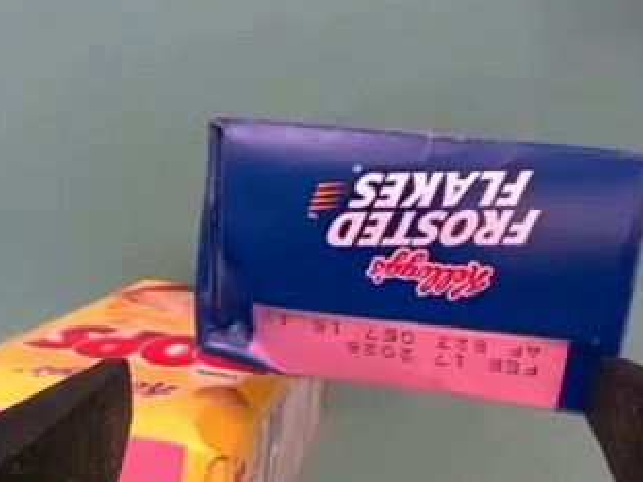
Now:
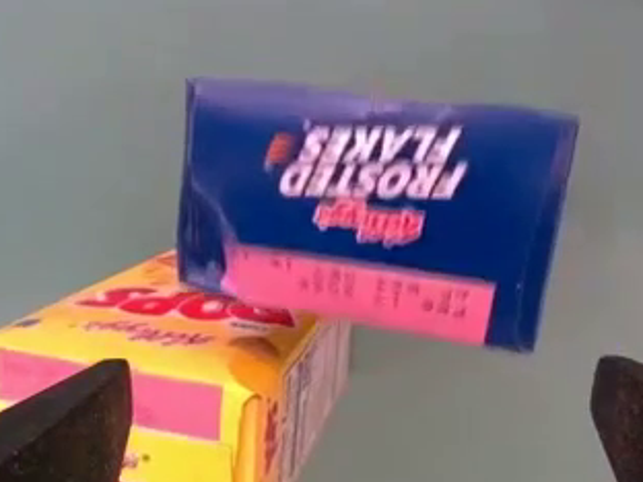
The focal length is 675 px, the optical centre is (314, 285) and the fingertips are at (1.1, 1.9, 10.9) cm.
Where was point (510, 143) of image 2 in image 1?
[587, 185]
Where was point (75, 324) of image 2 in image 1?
[23, 368]
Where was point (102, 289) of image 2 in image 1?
[56, 328]
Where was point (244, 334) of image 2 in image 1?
[211, 383]
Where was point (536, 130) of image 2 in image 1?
[615, 172]
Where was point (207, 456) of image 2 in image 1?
out of view
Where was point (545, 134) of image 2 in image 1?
[624, 176]
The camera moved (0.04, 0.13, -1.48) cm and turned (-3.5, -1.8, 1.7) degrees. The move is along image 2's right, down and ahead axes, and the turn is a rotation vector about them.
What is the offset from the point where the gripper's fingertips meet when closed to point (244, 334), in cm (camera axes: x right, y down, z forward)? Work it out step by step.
Same point in image 1: (211, 383)
Lens distortion: small
Without the rotation = (211, 383) rotated by (3.5, 1.8, -1.7) degrees = (236, 344)
Parallax in y = 344 - 334 = 10 px
Pixels from centre = 344 - 285 = 59 px
Depth = (focal length · move down - pixels from centre · move ahead) / parallax = (675 · 0.13 - 59 · (-1.48)) / 10 = (87.75 - (-87.32)) / 10 = 175.07 / 10 = 17.5 cm
Right of the camera = (x - centre x) · depth / focal length = (244 - 314) · 17.5 / 675 = -1.8 cm
Down from the camera = (y - centre y) · depth / focal length = (334 - 285) · 17.5 / 675 = 1.3 cm
From the fingertips = (right, down, depth) - fingertips = (-1.8, 1.3, 17.5) - (1.1, 1.9, 10.9) = (-2.9, -0.6, 6.6) cm
Would closing now pinch that exact spot? no
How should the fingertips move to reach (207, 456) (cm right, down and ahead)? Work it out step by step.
Same point in image 1: out of view, so can't triangulate
Estimated depth ≈ 14.7 cm
Right of the camera = (x - centre x) · depth / focal length = (207 - 314) · 14.7 / 675 = -2.3 cm
Down from the camera = (y - centre y) · depth / focal length = (456 - 285) · 14.7 / 675 = 3.7 cm
From the fingertips = (right, down, depth) - fingertips = (-2.3, 3.7, 14.7) - (1.1, 1.9, 10.9) = (-3.4, 1.8, 3.8) cm
Would closing now pinch that exact spot? no
